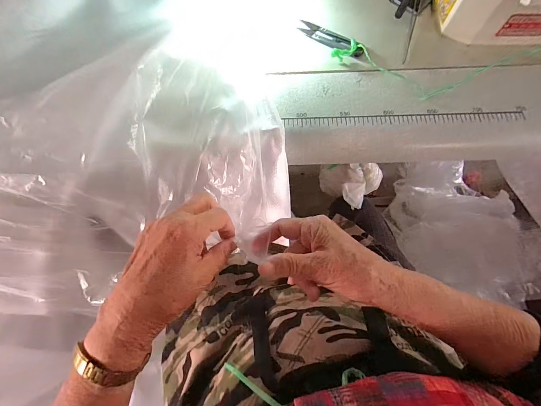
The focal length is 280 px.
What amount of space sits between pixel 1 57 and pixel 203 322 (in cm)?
40.0

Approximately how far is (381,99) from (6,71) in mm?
417

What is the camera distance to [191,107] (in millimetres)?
307

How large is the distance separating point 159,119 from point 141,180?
0.231 feet

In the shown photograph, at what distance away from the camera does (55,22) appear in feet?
1.063

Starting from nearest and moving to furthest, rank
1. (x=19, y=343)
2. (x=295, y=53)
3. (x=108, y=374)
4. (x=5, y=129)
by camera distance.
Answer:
(x=108, y=374) < (x=5, y=129) < (x=295, y=53) < (x=19, y=343)

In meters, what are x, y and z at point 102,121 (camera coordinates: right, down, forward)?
(-0.168, -0.081, 0.275)

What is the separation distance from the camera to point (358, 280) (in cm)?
22.5

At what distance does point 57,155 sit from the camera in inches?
10.61

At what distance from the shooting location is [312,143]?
12.34 inches

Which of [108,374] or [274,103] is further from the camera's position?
[274,103]

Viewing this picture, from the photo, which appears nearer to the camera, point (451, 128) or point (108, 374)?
point (108, 374)

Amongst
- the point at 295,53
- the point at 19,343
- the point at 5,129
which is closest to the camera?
the point at 5,129

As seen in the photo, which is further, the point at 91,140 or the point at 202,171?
the point at 202,171

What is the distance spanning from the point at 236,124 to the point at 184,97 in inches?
2.49

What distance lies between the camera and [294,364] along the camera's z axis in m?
0.271

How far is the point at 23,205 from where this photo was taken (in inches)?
11.11

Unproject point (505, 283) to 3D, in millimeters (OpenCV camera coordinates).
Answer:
(567, 194, 665)

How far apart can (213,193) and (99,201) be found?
0.411ft

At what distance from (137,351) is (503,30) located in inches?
19.61

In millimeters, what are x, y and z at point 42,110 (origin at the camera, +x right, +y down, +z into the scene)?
(-224, -91, 270)

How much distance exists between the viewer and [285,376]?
26.3 centimetres

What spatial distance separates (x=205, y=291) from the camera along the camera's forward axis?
43.7cm
